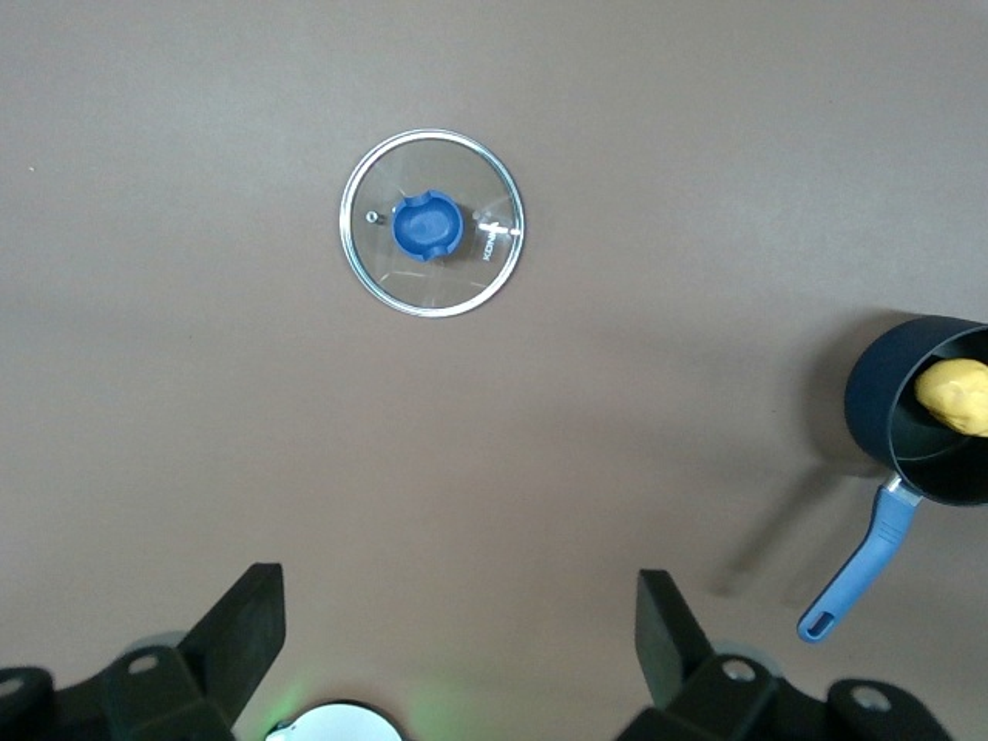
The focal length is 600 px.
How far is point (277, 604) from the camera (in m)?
0.146
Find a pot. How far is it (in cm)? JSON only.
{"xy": [880, 408], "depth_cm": 53.7}
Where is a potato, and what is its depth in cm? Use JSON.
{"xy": [957, 394], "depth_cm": 52.8}
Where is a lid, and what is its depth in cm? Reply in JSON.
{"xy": [434, 224], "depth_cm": 51.8}
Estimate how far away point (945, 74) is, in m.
0.534
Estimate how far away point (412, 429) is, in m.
0.616
